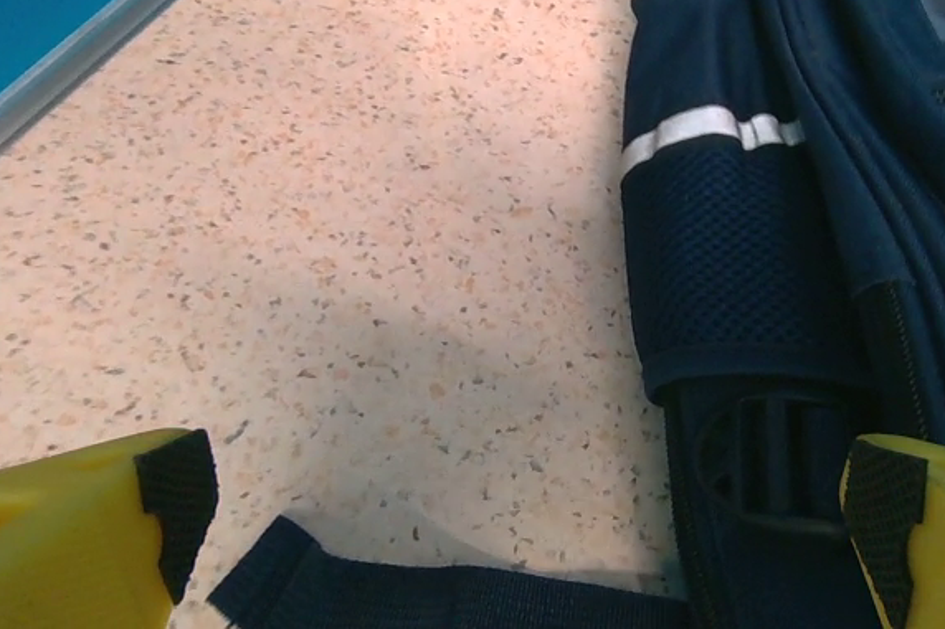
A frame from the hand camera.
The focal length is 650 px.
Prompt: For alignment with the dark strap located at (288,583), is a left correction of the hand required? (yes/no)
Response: yes

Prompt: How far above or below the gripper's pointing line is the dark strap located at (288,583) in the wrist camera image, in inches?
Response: 3.0 inches down.

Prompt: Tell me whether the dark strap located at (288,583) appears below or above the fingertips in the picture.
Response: Below.

